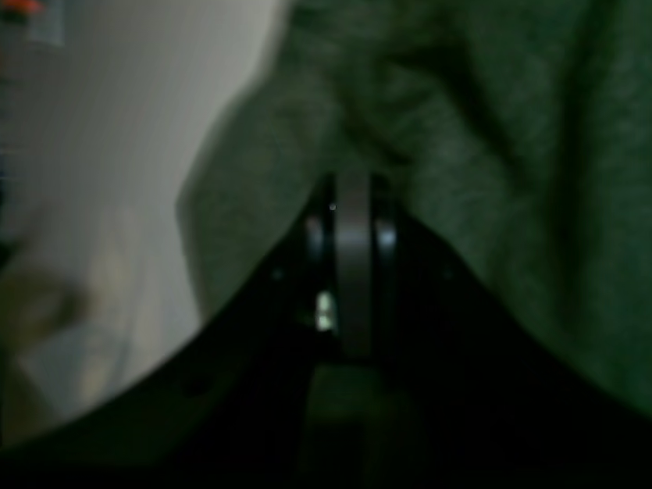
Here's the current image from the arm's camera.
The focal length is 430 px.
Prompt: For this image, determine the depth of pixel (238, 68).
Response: 27.8 cm

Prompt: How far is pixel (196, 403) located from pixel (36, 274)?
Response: 46.7 cm

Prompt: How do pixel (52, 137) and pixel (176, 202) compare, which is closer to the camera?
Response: pixel (176, 202)

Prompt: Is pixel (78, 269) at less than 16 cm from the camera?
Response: no

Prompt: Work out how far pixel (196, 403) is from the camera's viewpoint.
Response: 5.6 cm

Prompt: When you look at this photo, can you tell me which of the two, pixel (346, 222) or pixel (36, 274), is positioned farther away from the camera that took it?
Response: pixel (36, 274)

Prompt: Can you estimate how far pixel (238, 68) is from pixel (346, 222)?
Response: 22.2 cm

